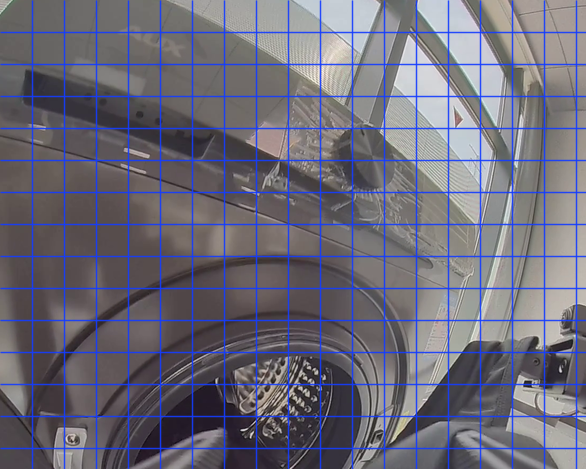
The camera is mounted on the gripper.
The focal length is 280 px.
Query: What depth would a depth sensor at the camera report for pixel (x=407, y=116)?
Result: around 120.5cm
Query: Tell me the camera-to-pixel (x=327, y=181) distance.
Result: around 22.4cm
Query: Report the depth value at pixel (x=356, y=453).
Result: around 30.7cm
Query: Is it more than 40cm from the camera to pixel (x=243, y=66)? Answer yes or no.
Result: no
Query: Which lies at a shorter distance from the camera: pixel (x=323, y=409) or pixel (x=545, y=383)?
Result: pixel (x=545, y=383)
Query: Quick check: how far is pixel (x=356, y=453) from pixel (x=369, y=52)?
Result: around 135.2cm
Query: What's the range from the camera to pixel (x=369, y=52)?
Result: around 107.2cm
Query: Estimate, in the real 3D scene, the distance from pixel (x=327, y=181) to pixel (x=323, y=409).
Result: around 36.1cm
